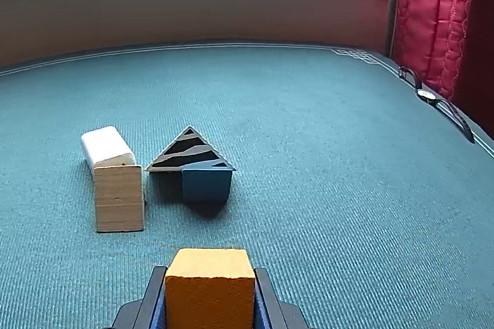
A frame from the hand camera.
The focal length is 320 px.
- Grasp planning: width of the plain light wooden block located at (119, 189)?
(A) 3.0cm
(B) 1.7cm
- (A)
